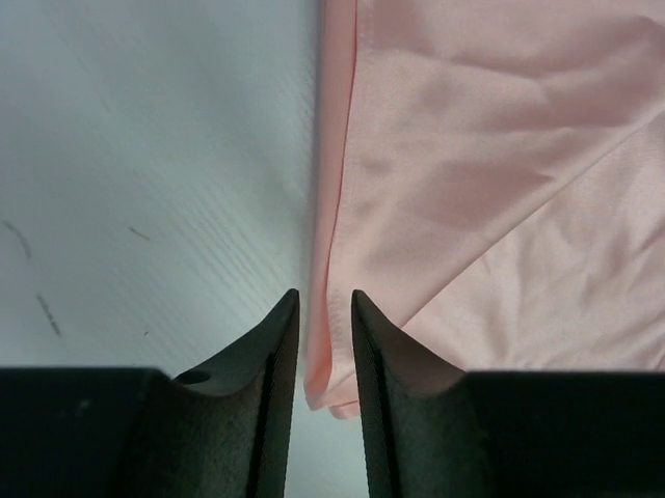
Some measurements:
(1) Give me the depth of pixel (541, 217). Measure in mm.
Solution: Approximately 218 mm.
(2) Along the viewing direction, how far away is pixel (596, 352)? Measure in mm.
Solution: Approximately 258 mm.
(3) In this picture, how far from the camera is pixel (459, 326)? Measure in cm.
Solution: Approximately 23.7 cm.
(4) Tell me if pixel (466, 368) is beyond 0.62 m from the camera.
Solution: No.
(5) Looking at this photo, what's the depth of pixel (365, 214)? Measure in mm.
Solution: Approximately 205 mm.
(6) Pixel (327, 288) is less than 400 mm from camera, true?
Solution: Yes.
